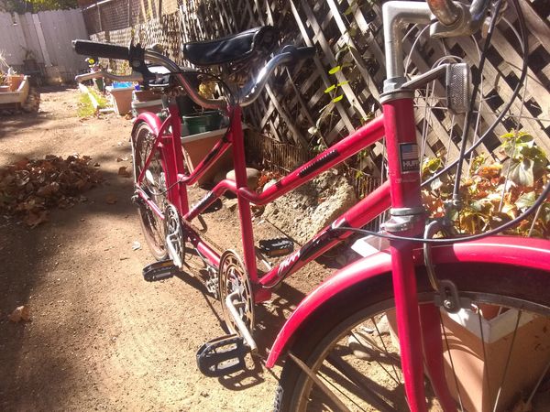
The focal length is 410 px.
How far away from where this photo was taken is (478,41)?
1.99 metres

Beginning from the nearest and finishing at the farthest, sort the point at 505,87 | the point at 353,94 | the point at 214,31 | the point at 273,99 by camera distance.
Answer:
the point at 505,87
the point at 353,94
the point at 273,99
the point at 214,31

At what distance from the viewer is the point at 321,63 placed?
2945 mm

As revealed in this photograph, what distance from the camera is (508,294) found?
82 cm

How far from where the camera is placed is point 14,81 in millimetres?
9344

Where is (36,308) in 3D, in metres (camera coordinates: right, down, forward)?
(-1.48, 0.64, 2.54)

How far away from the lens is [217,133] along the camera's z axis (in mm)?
4086

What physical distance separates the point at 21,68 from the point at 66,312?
1479cm

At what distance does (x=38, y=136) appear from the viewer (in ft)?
21.6

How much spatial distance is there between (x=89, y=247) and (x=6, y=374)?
1.32 metres

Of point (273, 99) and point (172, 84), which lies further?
point (273, 99)

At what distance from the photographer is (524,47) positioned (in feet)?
2.43

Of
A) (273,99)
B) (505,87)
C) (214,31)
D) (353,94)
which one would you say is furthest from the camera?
(214,31)

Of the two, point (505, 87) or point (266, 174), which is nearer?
point (505, 87)

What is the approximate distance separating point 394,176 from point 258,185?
285 cm

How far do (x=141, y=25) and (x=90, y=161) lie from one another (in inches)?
211

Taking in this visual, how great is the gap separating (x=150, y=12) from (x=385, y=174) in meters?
8.09

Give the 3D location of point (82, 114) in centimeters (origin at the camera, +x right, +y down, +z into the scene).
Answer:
(-372, -176, 789)

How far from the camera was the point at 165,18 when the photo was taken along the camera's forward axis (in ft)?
23.4

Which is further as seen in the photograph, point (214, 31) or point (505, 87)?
point (214, 31)

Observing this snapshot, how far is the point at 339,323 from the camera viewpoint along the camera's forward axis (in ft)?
3.52

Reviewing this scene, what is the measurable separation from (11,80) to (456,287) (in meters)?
10.9

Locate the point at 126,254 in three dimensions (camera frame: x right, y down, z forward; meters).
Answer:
(-1.13, 0.37, 3.13)
